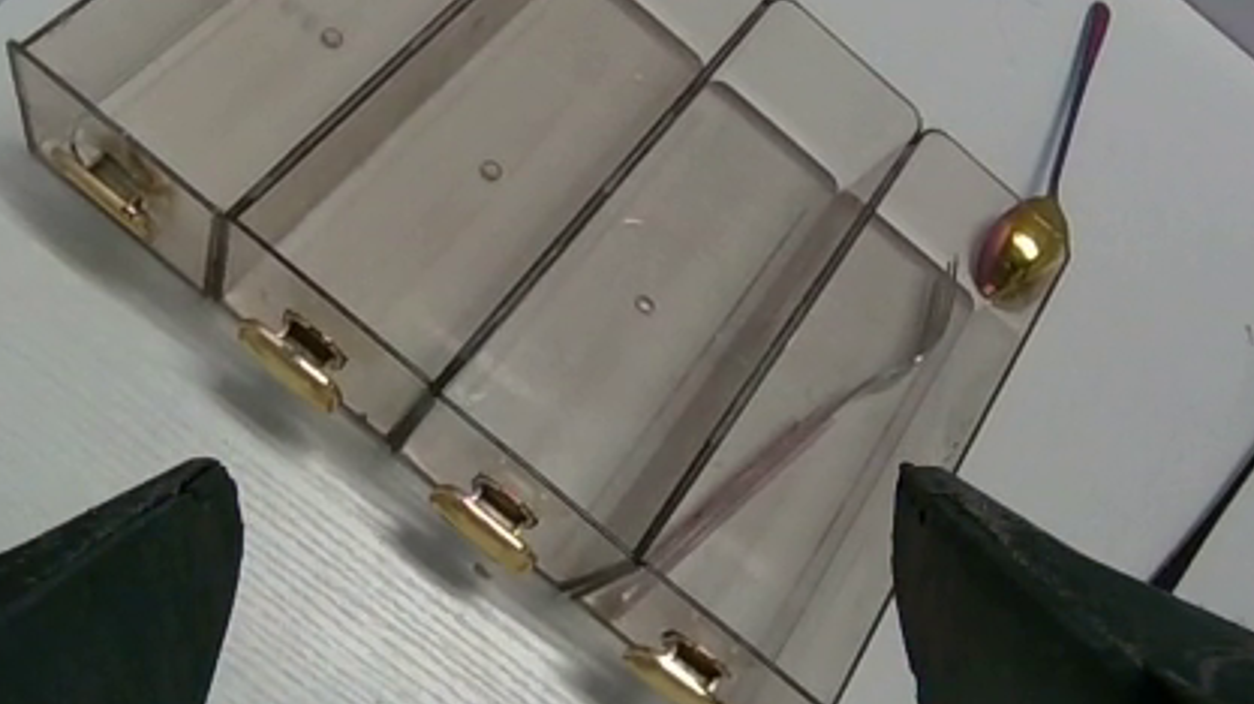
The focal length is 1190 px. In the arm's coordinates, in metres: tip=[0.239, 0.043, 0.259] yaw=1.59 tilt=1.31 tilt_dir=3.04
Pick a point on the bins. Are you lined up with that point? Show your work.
Bins: pixel (569, 200)
Going straight down, the gripper lands at: (274, 702)
Gap right in the picture ≈ 0.091 m
Gap up in the picture ≈ 0.192 m
Picture right, in the arm's axes = (cos(yaw), sin(yaw)) = (cos(1.59), sin(1.59)) = (-0.019, 1.000)
Picture up, in the arm's axes = (-sin(yaw), cos(yaw)) = (-1.000, -0.019)
Move = gap right · picture right + gap up · picture up = 0.091 · (-0.019, 1.000) + 0.192 · (-1.000, -0.019) = (-0.194, 0.087) m
Goal = tip + move = (0.239, 0.043) + (-0.194, 0.087) = (0.045, 0.130) m
Distance to move = √((-0.194)² + 0.087²) = 0.213 m
Lined up (within 0.02 m)? 0.213 ≥ 0.02, so no
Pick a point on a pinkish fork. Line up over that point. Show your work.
Pinkish fork: pixel (783, 446)
Going straight down, the gripper lands at: (274, 702)
Gap right in the picture ≈ 0.181 m
Gap up in the picture ≈ 0.104 m
Picture right, in the arm's axes = (cos(yaw), sin(yaw)) = (cos(1.59), sin(1.59)) = (-0.019, 1.000)
Picture up, in the arm's axes = (-sin(yaw), cos(yaw)) = (-1.000, -0.019)
Move = gap right · picture right + gap up · picture up = 0.181 · (-0.019, 1.000) + 0.104 · (-1.000, -0.019) = (-0.107, 0.179) m
Goal = tip + move = (0.239, 0.043) + (-0.107, 0.179) = (0.132, 0.222) m
Distance to move = √((-0.107)² + 0.179²) = 0.209 m
Lined up before moving (within 0.02 m)? 0.209 ≥ 0.02, so no
